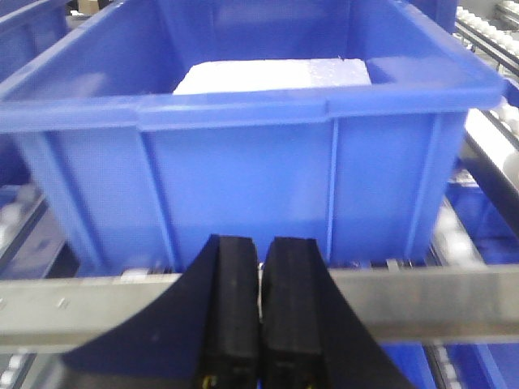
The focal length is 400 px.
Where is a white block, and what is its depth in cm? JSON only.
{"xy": [272, 74], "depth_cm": 53.9}
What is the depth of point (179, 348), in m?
0.069
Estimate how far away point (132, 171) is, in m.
0.300
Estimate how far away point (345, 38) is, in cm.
66.1
